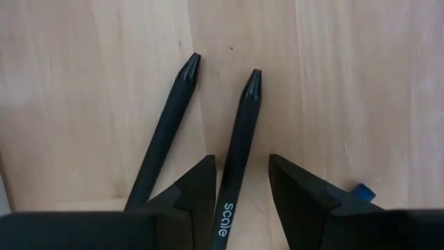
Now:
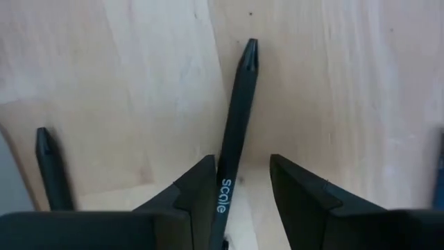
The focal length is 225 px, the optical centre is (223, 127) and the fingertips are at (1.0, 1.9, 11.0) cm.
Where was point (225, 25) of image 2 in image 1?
[207, 56]
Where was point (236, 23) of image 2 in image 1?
[218, 55]
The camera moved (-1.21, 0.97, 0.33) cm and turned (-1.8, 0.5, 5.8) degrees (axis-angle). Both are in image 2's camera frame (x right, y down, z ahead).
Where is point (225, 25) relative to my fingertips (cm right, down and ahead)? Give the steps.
Same point in image 1: (207, 56)
Lens distortion: small
Corrected for the turn = (207, 56) rotated by (1.8, -0.5, -5.8) degrees = (197, 50)
Disparity in x = 197 − 225 = -28 px
Pixels from centre = 197 − 223 = -26 px
Depth = (focal length × move right − pixels from centre × move ahead) / disparity = (225 × (-1.21) − (-26) × 0.33) / (-28) = (-272.25 − (-8.58)) / (-28) = -263.67 / (-28) = 9.4 cm
Right of the camera = (x − centre x) × depth / focal length = (225 − 223) × 9.4 / 225 = 0.1 cm
Down from the camera = (y − centre y) × depth / focal length = (25 − 127) × 9.4 / 225 = -4.3 cm
Offset = (right, down, depth) − fingertips = (0.1, -4.3, 9.4) − (1.0, 1.9, 11.0) = (-0.9, -6.2, -1.6) cm
Is that point where the fingertips would close? no
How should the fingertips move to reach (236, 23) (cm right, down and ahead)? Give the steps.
Same point in image 1: (218, 55)
Lens distortion: small
Corrected for the turn = (218, 55) rotated by (1.8, -0.5, -5.8) degrees = (208, 48)
Disparity in x = 208 − 236 = -28 px
Pixels from centre = 208 − 223 = -15 px
Depth = (focal length × move right − pixels from centre × move ahead) / disparity = (225 × (-1.21) − (-15) × 0.33) / (-28) = (-272.25 − (-4.95)) / (-28) = -267.3 / (-28) = 9.5 cm
Right of the camera = (x − centre x) × depth / focal length = (236 − 223) × 9.5 / 225 = 0.5 cm
Down from the camera = (y − centre y) × depth / focal length = (23 − 127) × 9.5 / 225 = -4.4 cm
Offset = (right, down, depth) − fingertips = (0.5, -4.4, 9.5) − (1.0, 1.9, 11.0) = (-0.5, -6.3, -1.5) cm
Is that point where the fingertips would close? no
